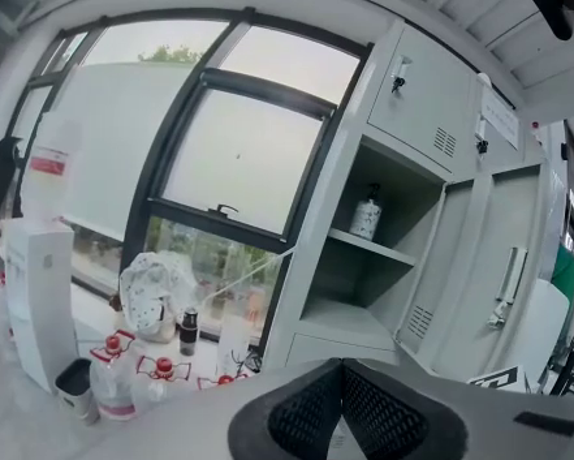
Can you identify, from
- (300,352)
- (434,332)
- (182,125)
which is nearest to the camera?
(434,332)

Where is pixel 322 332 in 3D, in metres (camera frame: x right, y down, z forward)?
(0.067, 0.218, 0.374)

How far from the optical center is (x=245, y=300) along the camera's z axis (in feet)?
3.671

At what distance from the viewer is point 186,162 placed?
1.144 m

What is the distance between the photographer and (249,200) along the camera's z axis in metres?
1.115

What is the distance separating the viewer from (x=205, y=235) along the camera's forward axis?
3.736 feet

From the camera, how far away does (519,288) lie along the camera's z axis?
13.5 cm

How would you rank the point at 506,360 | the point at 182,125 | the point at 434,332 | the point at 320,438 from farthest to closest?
the point at 182,125
the point at 434,332
the point at 506,360
the point at 320,438

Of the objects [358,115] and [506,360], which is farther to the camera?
[358,115]

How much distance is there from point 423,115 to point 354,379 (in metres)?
0.565

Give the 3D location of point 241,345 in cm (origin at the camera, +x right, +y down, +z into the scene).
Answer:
(-23.1, 51.5, 81.7)

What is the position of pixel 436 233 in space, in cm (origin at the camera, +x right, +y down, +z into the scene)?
(34.5, -0.2, 37.2)

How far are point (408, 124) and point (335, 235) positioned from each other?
1.049 ft

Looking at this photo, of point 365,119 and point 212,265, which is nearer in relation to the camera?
point 365,119

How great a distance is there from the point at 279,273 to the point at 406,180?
0.820m

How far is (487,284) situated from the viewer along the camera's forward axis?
195mm

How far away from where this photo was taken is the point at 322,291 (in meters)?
0.720

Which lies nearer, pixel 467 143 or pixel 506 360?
pixel 506 360

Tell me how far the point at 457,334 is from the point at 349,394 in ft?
0.971

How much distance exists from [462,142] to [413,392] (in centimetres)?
61.3

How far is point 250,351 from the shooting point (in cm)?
102.6

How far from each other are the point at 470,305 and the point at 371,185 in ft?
1.339

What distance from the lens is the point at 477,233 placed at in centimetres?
24.6
